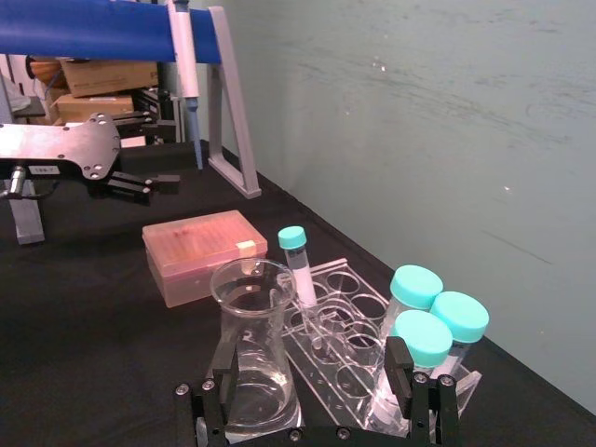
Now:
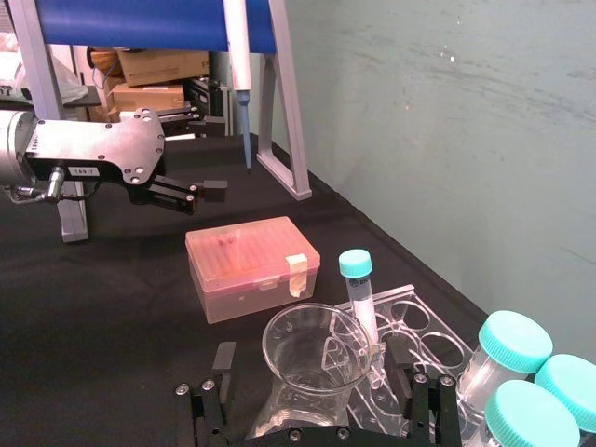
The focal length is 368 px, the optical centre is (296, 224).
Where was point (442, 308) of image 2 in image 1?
[377, 283]
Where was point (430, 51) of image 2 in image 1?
[364, 62]
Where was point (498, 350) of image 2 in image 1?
[402, 293]
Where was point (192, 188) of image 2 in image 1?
[147, 182]
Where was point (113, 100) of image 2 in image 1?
[57, 111]
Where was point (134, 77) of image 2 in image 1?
[79, 88]
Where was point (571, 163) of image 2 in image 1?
[483, 157]
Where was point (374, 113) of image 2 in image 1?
[319, 118]
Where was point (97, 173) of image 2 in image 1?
[57, 171]
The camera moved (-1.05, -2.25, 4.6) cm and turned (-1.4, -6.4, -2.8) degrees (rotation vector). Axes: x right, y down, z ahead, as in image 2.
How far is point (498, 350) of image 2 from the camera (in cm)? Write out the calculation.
Match in image 1: (402, 293)
Lens distortion: small
Corrected for the turn = (402, 293) rotated by (1.4, 6.4, 2.8) degrees = (444, 293)
Parallax in y = 293 - 350 = -57 px
Pixels from centre = 293 - 224 = 69 px
Depth = (focal length * move down - pixels from centre * move ahead) / parallax = (368 * (-2.25) - 69 * 4.6) / (-57) = (-828 - 317.4) / (-57) = -1145.4 / (-57) = 20.1 cm
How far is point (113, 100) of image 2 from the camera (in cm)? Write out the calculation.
Match in image 1: (57, 111)
Lens distortion: small
Corrected for the turn = (57, 111) rotated by (1.4, 6.4, 2.8) degrees = (116, 98)
Parallax in x = 116 - 113 = 3 px, too small to triangulate
Depth ≈ 162.5 cm
